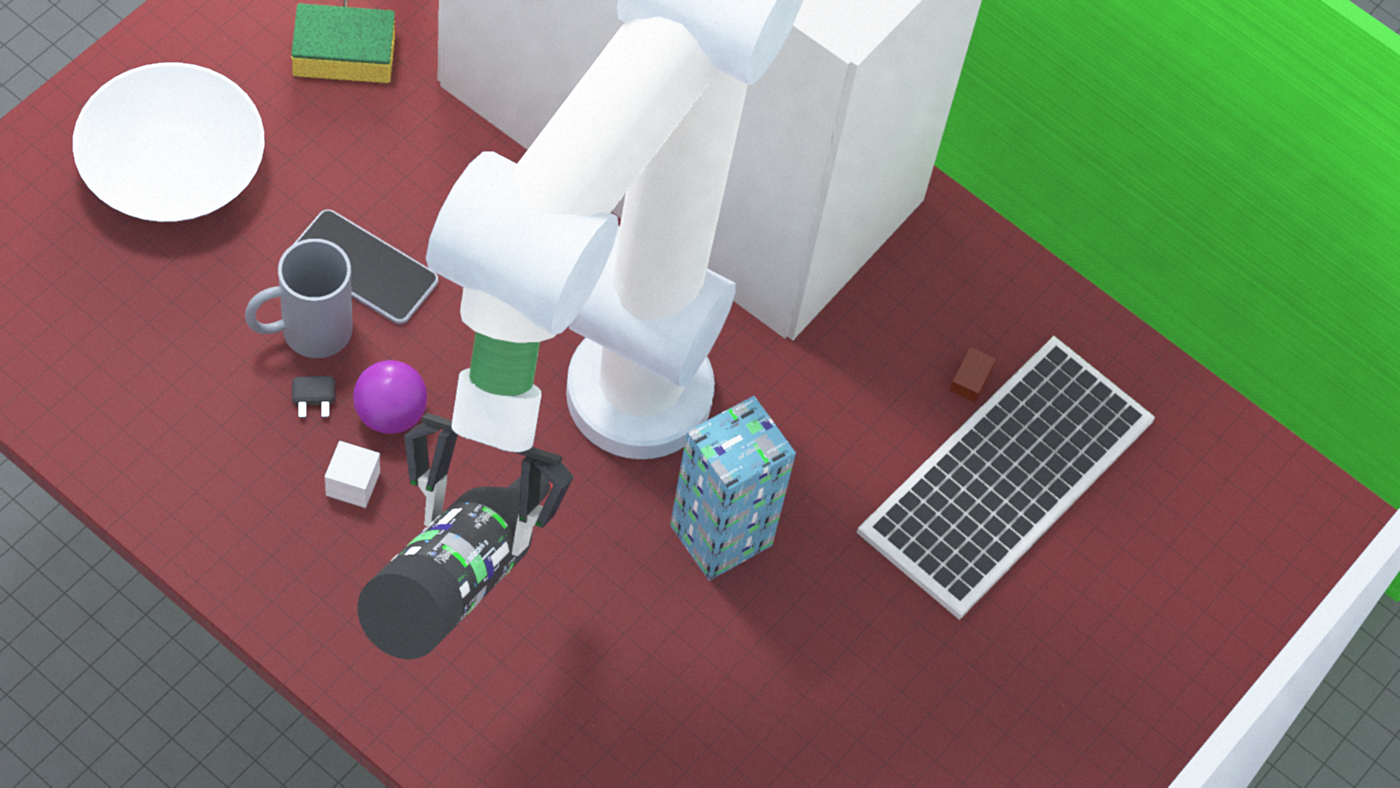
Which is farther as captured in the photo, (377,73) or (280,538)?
(377,73)

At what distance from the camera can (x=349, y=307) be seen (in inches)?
110.28

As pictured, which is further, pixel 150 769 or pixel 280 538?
pixel 150 769

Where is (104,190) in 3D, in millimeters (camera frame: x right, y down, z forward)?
(-588, -201, 2875)

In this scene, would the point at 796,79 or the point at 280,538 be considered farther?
the point at 280,538

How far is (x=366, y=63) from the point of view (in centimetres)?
297.0

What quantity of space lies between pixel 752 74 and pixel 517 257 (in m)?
0.236

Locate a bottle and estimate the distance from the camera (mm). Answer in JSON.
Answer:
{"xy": [444, 572], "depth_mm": 2366}

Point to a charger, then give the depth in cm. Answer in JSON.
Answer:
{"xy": [313, 393], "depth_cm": 280.4}

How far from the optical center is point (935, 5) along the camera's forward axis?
2.567 metres

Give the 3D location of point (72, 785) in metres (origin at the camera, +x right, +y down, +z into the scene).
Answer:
(-0.728, 0.454, 3.376)

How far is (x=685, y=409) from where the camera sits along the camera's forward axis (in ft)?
9.212

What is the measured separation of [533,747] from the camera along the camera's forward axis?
104.95 inches

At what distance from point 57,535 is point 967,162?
1.207 meters

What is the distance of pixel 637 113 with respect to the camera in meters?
2.302

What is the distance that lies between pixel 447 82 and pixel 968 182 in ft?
2.953

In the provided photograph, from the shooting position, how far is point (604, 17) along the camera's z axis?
2692 millimetres

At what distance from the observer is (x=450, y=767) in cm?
264.9

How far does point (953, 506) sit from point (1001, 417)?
0.368 ft
